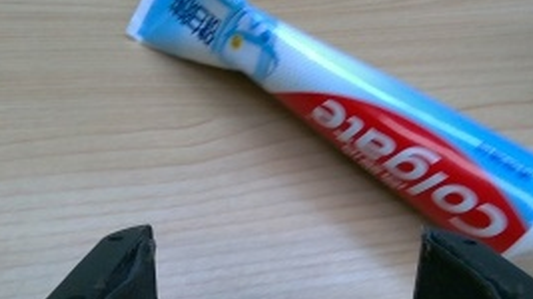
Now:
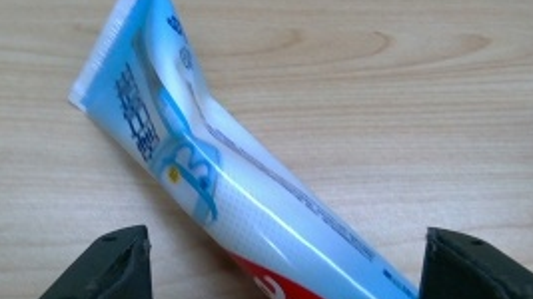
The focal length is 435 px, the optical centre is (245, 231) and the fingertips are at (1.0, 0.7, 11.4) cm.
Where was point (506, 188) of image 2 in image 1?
[503, 78]
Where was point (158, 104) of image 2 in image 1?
out of view
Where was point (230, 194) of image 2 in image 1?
[289, 46]
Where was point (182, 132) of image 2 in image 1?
[241, 4]
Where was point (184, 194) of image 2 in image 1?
[246, 55]
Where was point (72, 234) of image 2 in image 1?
[143, 124]
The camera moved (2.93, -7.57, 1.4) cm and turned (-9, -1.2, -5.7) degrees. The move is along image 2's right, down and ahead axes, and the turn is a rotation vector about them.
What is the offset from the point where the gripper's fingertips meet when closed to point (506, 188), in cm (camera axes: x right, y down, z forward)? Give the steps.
In image 1: (503, 78)
Lens distortion: small
With the camera's turn undone = (503, 78) rotated by (9, 1.2, 5.7) degrees = (552, 23)
Shift in y = 23 - 188 = -165 px
Pixels from centre = 23 - 231 = -208 px
Depth = (focal length · move down - pixels from centre · move ahead) / shift = (435 · (-7.57) - (-208) · 1.4) / (-165) = (-3292.95 - (-291.2)) / (-165) = -3001.75 / (-165) = 18.2 cm
Right of the camera = (x - centre x) · depth / focal length = (506 - 245) · 18.2 / 435 = 10.9 cm
Down from the camera = (y - centre y) · depth / focal length = (188 - 231) · 18.2 / 435 = -1.8 cm
From the fingertips = (right, down, depth) - fingertips = (10.9, -1.8, 18.2) - (1.0, 0.7, 11.4) = (9.9, -2.5, 6.8) cm
If I closed now, would that point be between the fingertips? no
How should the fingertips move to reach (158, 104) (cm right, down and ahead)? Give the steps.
In image 1: out of view, so can't triangulate
Depth by eye ≈ 13.4 cm
Right of the camera = (x - centre x) · depth / focal length = (158 - 245) · 13.4 / 435 = -2.7 cm
Down from the camera = (y - centre y) · depth / focal length = (104 - 231) · 13.4 / 435 = -3.9 cm
From the fingertips = (right, down, depth) - fingertips = (-2.7, -3.9, 13.4) - (1.0, 0.7, 11.4) = (-3.7, -4.6, 2.0) cm
If I closed now, would that point be between the fingertips? no
